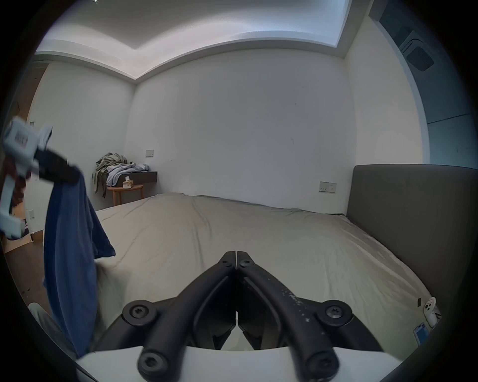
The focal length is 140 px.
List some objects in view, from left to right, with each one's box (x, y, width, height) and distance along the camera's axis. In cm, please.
beige bed sheet: [94, 193, 336, 167], 55.9 cm
wooden stool: [107, 184, 37, 22], 106.5 cm
white wall socket: [319, 182, 18, 11], 117.8 cm

